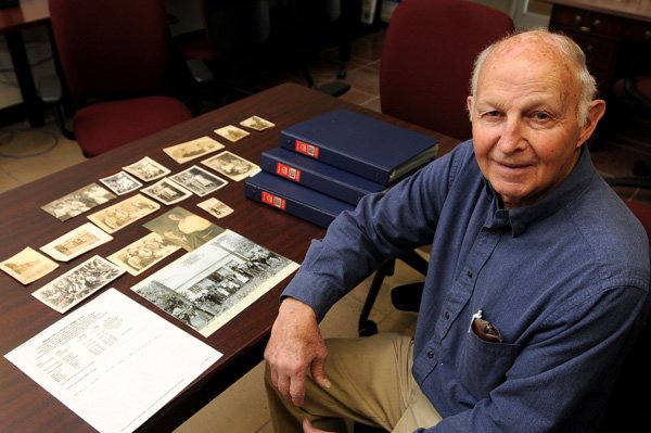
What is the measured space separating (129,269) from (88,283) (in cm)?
9

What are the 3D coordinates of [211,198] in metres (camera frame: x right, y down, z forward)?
(-0.29, -0.05, 1.45)

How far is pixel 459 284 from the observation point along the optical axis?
3.62 feet

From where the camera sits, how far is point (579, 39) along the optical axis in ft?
10.7

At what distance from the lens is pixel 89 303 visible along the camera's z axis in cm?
112

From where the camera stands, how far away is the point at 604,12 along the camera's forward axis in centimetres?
306

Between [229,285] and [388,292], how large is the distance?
1310mm

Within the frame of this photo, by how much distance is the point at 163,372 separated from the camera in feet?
3.27

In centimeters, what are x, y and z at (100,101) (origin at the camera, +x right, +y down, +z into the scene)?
(-107, -55, 269)

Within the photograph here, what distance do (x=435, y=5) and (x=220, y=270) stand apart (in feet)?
4.35

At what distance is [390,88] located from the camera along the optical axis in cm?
222

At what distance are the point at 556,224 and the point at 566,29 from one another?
2773 millimetres

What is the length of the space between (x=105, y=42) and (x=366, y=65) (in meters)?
2.68

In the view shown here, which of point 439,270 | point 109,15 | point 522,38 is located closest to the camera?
point 522,38

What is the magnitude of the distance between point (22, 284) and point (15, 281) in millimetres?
19

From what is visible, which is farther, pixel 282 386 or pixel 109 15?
pixel 109 15

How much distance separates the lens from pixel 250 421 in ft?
6.00

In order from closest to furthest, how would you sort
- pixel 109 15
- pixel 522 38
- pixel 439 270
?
pixel 522 38 < pixel 439 270 < pixel 109 15

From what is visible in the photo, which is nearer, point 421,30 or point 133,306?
point 133,306

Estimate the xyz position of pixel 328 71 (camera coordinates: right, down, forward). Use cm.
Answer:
(2, -118, 456)

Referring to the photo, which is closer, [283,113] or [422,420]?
[422,420]

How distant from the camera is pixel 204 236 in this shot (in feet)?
4.33

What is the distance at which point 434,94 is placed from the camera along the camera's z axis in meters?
2.11
